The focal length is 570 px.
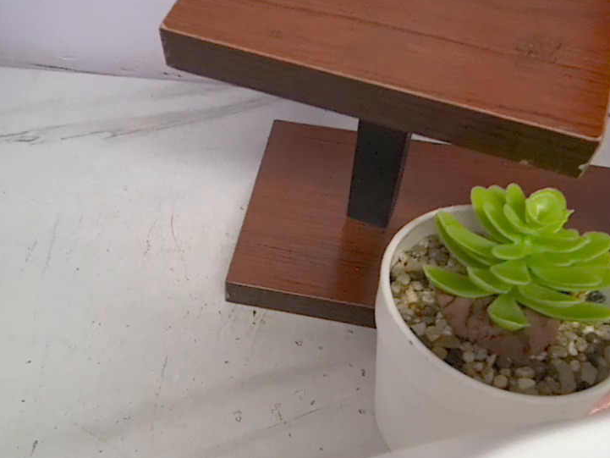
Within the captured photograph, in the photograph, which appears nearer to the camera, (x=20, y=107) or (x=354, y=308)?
(x=354, y=308)

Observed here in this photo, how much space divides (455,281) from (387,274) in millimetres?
25

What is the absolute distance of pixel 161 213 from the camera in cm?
36.5

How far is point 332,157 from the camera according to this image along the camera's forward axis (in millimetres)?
391

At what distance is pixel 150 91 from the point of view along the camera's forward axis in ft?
1.521

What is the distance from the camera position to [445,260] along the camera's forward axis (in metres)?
0.240

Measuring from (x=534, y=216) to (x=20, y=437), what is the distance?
0.773 feet

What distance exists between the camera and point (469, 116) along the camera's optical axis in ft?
0.632

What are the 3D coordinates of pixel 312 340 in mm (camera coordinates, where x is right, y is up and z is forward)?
(3, -57, 303)

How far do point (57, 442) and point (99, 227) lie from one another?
14.1 centimetres

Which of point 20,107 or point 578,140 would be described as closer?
point 578,140

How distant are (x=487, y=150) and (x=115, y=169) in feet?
0.896

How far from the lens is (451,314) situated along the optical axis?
21.4 cm

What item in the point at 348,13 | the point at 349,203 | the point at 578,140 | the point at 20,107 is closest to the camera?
the point at 578,140

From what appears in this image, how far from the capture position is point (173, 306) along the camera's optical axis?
31.1 centimetres

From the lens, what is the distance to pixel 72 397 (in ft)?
0.871

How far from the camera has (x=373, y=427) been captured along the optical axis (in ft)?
0.882

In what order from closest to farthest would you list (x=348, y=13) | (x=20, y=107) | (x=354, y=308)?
(x=348, y=13), (x=354, y=308), (x=20, y=107)

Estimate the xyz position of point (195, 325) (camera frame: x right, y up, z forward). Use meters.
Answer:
(-0.060, -0.050, 0.304)

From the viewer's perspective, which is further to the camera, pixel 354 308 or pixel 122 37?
pixel 122 37

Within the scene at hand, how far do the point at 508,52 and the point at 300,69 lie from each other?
0.068m

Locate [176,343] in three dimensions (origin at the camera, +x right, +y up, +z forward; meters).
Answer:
(-0.069, -0.058, 0.294)

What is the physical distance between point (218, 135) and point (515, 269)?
0.910ft
